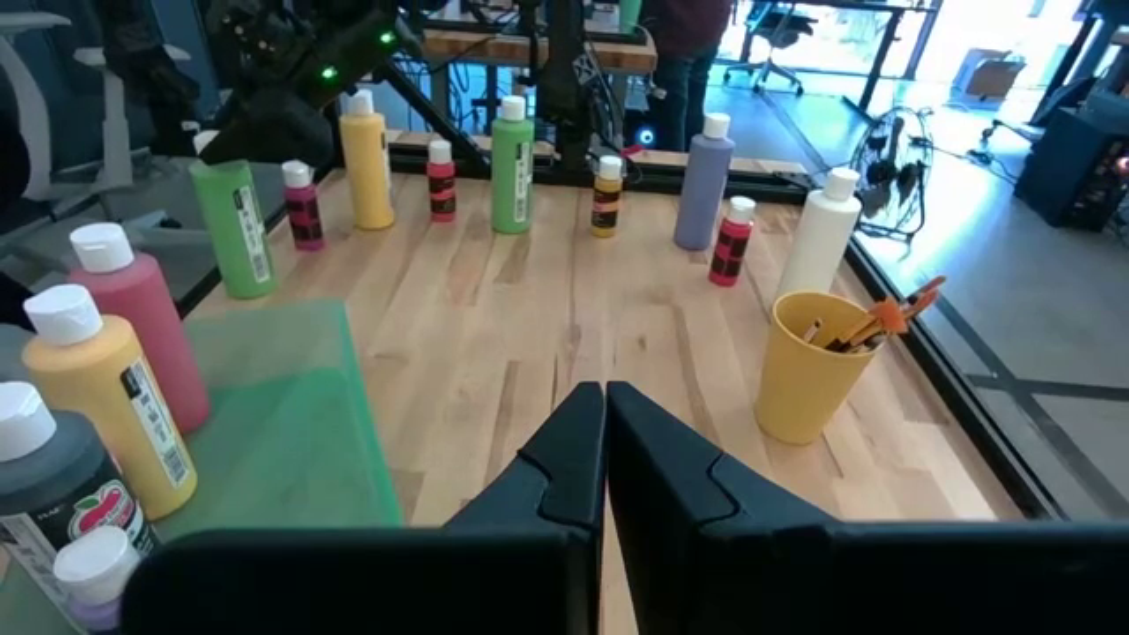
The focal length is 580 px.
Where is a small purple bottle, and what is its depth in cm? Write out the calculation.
Pixel: (711, 147)
Endpoints: (689, 250), (719, 114)
Size in pixels = sqrt((719 - 689)^2 + (250 - 114)^2) = 139 px
True size: about 16.6 cm
Depth = focal length * true size / size in pixels = 580 * 16.6 / 139 = 69.3 cm
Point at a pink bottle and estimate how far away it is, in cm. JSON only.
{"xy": [119, 274], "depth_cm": 36.0}
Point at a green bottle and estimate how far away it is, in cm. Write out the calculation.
Pixel: (512, 156)
Endpoints: (513, 96), (513, 233)
Size in pixels = 233 - 96 = 137 px
True size: about 16.4 cm
Depth = focal length * true size / size in pixels = 580 * 16.4 / 137 = 69.4 cm
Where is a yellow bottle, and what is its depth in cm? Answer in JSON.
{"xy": [83, 358], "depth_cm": 30.2}
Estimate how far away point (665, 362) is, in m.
0.55
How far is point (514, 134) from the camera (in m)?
0.66
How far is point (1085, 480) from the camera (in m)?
1.54
